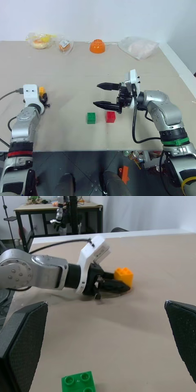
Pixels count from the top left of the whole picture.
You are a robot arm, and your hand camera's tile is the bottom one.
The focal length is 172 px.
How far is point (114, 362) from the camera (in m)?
0.22
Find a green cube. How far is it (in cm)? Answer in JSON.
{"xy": [78, 383], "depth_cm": 16.5}
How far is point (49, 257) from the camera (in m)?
0.31
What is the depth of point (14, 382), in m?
0.06
